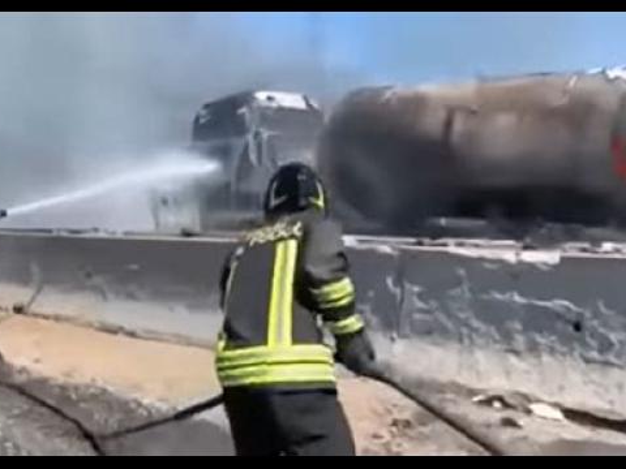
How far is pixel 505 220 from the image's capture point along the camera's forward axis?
8.53 metres

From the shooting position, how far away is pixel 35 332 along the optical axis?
11.1m

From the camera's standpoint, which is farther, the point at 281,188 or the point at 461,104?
the point at 461,104

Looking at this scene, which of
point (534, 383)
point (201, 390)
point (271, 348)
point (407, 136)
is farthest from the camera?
point (407, 136)

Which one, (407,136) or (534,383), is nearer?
(534,383)

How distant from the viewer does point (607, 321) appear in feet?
20.3

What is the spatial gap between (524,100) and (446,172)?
880 mm

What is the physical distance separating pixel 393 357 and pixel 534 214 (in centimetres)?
169

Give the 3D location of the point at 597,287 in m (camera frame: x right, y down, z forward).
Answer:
(1.57, 0.29, 6.26)

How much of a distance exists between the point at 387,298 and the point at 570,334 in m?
1.50

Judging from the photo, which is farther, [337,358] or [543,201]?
[543,201]

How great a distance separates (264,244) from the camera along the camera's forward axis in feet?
12.8

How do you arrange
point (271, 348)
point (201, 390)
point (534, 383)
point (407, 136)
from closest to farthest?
point (271, 348), point (534, 383), point (201, 390), point (407, 136)

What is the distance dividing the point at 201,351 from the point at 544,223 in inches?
113

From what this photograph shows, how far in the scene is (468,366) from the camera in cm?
687

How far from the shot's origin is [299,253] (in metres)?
3.81

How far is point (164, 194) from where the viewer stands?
46.2 ft

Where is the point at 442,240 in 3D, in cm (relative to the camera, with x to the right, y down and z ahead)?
(98, 4, 858)

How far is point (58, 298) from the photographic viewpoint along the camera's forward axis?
1185 centimetres

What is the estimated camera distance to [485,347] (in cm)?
681

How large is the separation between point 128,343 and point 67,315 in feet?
6.19

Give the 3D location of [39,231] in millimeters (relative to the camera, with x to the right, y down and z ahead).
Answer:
(-3353, -40, 14044)

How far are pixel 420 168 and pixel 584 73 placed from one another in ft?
5.13
